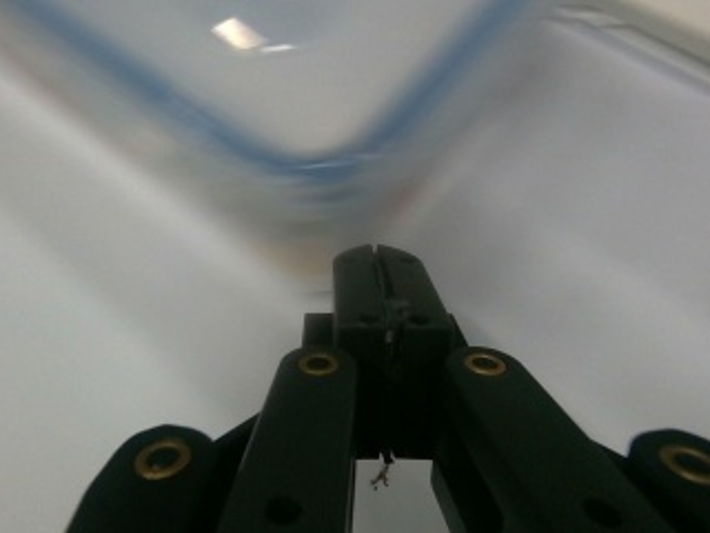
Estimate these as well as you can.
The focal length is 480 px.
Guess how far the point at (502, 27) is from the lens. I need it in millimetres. About 187 millimetres.
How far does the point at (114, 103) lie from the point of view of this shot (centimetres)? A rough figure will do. About 17 centimetres.
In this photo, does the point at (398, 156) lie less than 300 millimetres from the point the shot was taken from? Yes.
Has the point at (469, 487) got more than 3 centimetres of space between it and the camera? Yes.
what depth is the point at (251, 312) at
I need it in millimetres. About 140 millimetres.
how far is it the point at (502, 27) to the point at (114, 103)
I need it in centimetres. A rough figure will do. About 15 centimetres.
